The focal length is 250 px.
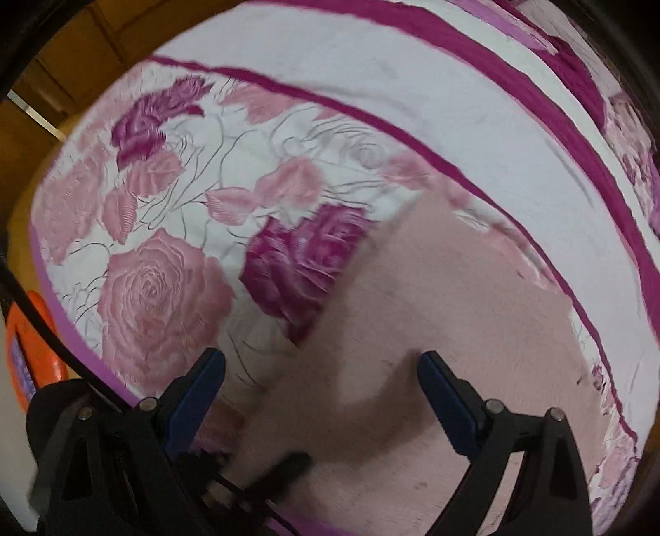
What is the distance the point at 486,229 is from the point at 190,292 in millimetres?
204

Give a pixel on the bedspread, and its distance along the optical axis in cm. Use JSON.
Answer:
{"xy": [371, 91], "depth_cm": 16.5}

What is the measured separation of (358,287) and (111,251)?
7.07 inches

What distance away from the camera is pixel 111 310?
0.138m

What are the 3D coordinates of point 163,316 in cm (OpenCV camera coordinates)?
(-10.0, 2.2, 13.9)

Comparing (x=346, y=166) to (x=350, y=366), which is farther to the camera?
(x=346, y=166)

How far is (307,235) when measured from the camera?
5.71 inches

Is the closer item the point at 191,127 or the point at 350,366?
the point at 350,366

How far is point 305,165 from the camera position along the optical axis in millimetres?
151

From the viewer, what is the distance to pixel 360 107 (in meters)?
0.161

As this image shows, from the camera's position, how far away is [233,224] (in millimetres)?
144

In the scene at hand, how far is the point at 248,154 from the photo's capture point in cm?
15.1

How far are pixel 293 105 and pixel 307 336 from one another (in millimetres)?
167

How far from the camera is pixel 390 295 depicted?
0.134 metres

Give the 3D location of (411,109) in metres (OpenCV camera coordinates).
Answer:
(0.076, -0.143, 0.164)

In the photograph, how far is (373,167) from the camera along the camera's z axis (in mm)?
153

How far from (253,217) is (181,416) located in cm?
11.5
